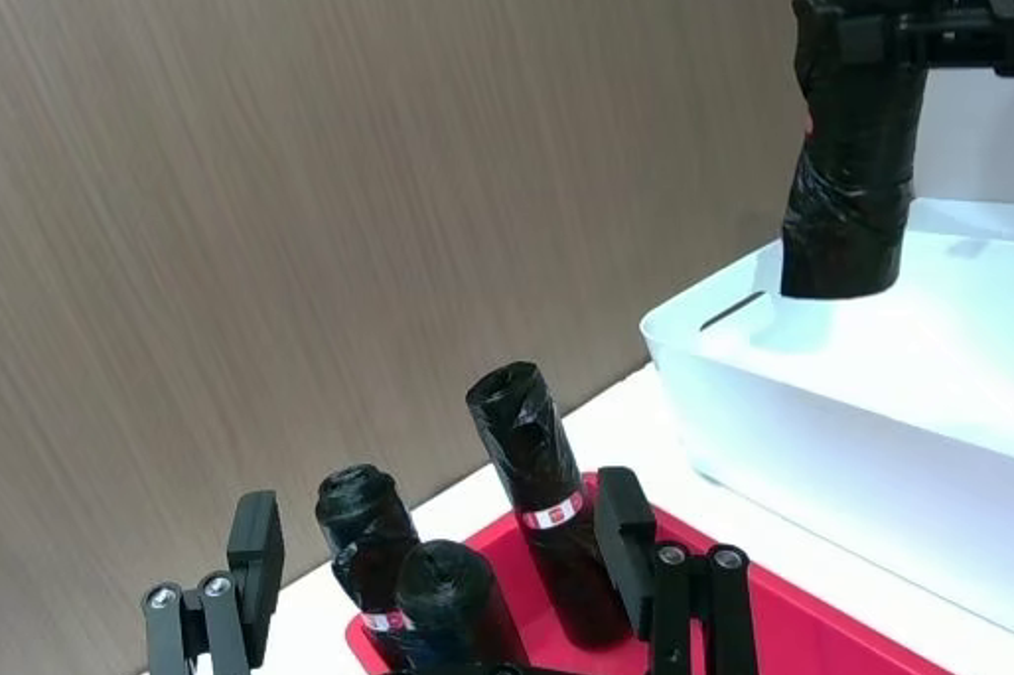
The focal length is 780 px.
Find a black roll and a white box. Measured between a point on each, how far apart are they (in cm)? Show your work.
Black roll: pixel (509, 399), depth ≈ 39.6 cm
White box: pixel (872, 417), depth ≈ 37.3 cm
Difference in the image plane ≈ 17.3 cm
Depth difference = 39.6 − 37.3 = 2.3 cm
Straight-line distance = √(difference in the image plane² + depth difference²) = √(17.3² + 2.3²) = 17.5 cm
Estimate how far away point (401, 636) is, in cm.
28.3
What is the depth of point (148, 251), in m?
0.500
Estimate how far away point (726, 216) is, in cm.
72.7
